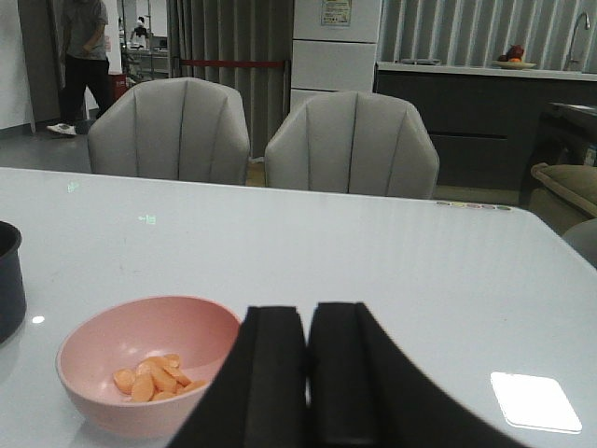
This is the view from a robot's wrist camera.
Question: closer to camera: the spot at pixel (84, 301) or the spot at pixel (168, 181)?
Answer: the spot at pixel (84, 301)

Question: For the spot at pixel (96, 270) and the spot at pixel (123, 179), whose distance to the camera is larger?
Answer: the spot at pixel (123, 179)

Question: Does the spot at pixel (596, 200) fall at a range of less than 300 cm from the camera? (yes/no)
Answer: yes

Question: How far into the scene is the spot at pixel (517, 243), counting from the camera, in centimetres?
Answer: 72.3 cm

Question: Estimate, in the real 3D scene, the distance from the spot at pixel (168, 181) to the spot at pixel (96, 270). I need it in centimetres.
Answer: 39.3 cm

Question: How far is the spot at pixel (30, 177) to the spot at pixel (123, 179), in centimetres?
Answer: 17.9 cm

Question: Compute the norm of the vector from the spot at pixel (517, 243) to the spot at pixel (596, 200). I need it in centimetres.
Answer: 76.1 cm

